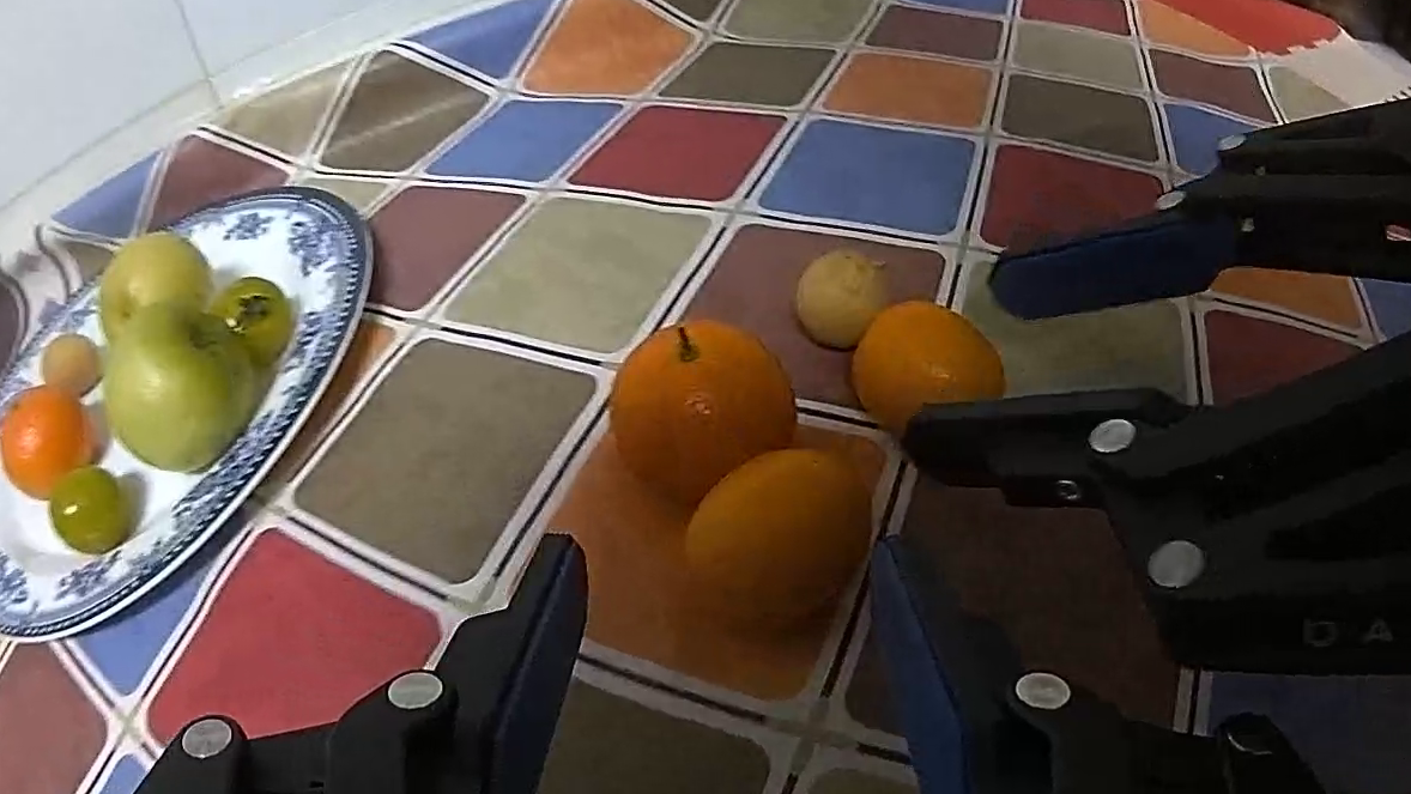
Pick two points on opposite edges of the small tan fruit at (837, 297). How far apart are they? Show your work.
True size ~ 2.5 cm
Endpoints: (809, 335), (868, 258)
Size in the image = sqrt((868 - 809)**2 + (335 - 258)**2) = 97 px
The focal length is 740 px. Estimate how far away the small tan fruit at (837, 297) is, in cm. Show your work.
Distance from the camera = focal length * true size / size in the image = 740 * 2.5 / 97 = 19.1 cm
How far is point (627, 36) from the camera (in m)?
0.349
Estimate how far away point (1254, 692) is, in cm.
11.5
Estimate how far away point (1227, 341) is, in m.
0.184
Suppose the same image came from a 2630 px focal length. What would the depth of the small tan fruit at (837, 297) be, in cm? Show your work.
Distance from the camera = focal length * true size / size in the image = 2630 * 2.5 / 97 = 67.8 cm
